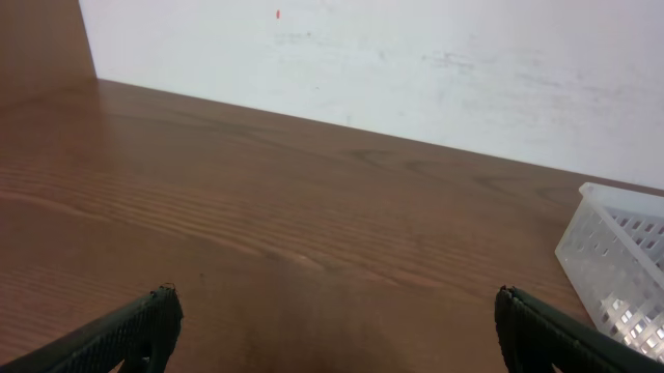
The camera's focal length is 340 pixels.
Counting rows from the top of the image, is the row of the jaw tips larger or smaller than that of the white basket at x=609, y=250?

Larger.

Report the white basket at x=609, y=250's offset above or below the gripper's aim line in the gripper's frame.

Down 109 millimeters.

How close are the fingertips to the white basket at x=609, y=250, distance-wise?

320 millimeters.

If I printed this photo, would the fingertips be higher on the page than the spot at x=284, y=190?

No.

